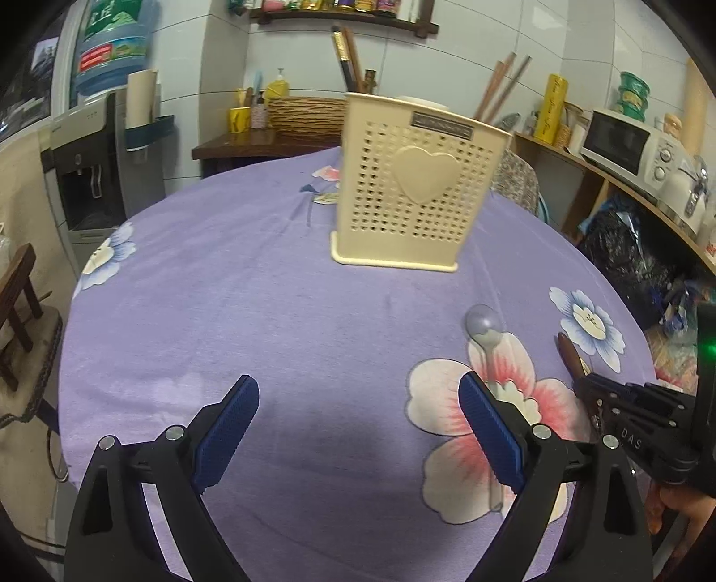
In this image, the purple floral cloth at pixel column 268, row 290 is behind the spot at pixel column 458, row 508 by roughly 4.1 in.
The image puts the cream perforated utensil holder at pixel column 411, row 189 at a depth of 8.3 in.
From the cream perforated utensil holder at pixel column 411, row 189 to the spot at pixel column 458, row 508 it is 9.0 in.
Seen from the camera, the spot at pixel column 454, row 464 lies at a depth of 5.2 in.
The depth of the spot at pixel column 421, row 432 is 5.8 in.
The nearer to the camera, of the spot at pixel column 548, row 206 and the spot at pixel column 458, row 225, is the spot at pixel column 458, row 225.
